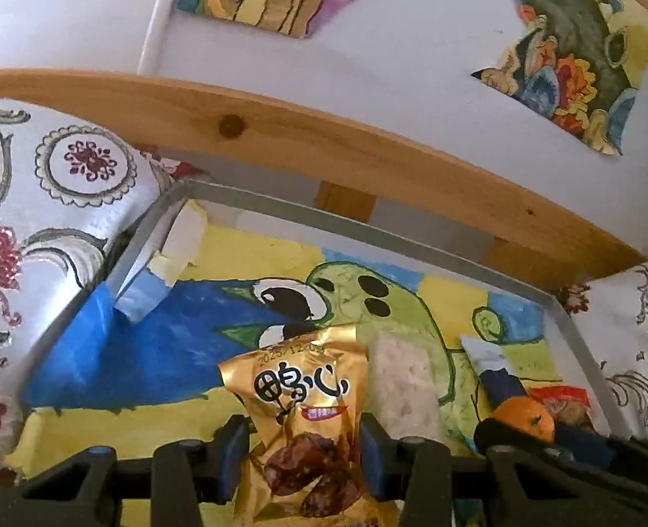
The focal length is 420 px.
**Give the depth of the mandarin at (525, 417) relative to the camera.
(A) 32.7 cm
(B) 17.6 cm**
B

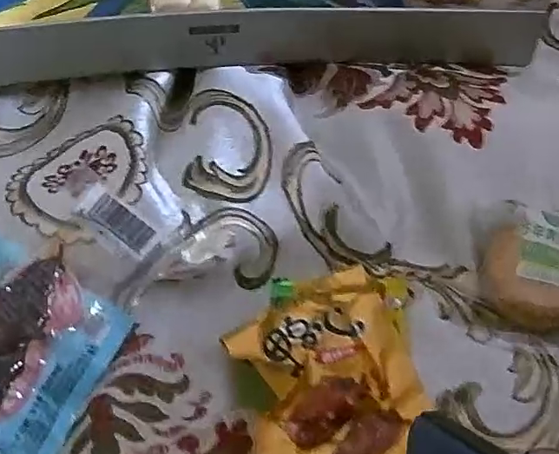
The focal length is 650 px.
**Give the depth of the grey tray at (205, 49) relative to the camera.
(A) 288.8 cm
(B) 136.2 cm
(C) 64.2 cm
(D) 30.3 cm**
D

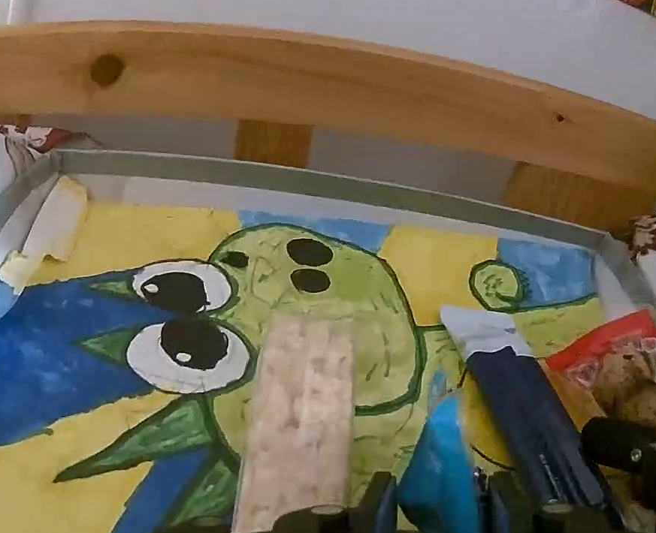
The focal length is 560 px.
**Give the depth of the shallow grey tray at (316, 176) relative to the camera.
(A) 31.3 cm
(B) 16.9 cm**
A

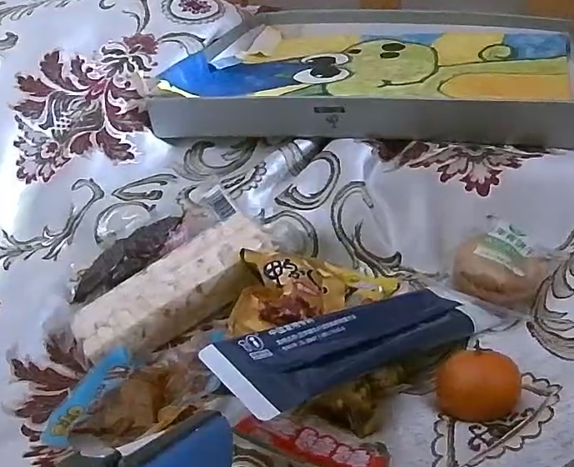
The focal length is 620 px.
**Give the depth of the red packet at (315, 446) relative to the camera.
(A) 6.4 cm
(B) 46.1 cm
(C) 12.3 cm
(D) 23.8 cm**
D

